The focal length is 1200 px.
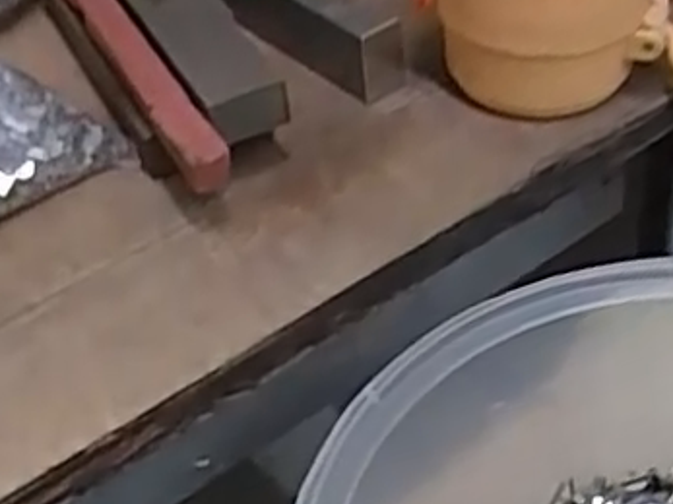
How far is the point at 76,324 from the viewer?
31.3cm

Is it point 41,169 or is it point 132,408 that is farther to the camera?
point 41,169

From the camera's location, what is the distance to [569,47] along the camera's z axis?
336 mm

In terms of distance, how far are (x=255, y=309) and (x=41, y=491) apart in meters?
0.069

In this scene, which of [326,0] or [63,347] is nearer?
[63,347]

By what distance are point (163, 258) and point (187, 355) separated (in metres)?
0.039

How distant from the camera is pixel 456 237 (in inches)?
13.02

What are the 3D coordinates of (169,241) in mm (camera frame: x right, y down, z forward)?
(-46, -3, 333)

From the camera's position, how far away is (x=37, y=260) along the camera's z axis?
0.332 m

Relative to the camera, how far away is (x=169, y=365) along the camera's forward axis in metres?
0.297

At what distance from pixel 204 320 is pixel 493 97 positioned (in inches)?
4.45

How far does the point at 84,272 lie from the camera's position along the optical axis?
0.325m

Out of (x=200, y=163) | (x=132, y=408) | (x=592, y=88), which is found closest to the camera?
(x=132, y=408)

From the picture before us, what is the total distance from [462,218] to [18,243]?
0.410 ft

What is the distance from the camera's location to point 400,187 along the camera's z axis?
33.5cm

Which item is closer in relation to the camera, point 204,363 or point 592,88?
point 204,363

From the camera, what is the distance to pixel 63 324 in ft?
1.029

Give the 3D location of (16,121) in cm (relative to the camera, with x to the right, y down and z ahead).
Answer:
(-9.3, -3.8, 34.8)

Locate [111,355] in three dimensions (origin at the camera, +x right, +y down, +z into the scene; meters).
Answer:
(-0.057, 0.026, 0.304)

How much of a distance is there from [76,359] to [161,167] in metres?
0.073

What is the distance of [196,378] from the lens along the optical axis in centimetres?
29.5

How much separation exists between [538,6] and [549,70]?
0.025m

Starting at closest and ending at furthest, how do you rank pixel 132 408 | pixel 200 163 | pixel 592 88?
1. pixel 132 408
2. pixel 200 163
3. pixel 592 88
